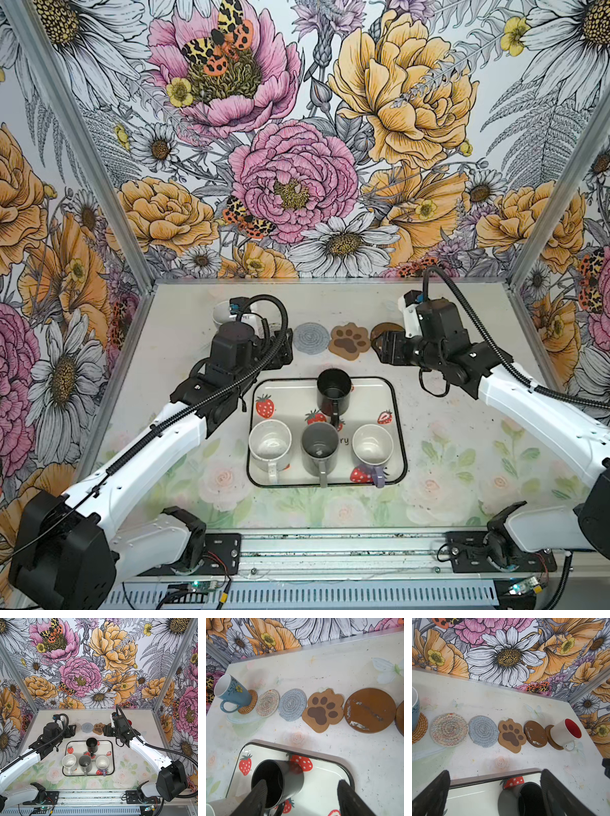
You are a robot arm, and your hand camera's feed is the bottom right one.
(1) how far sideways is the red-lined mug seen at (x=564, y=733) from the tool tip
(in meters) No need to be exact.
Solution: right: 0.26 meters
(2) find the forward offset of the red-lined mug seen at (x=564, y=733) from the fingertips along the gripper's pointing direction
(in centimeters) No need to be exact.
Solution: 28 centimeters
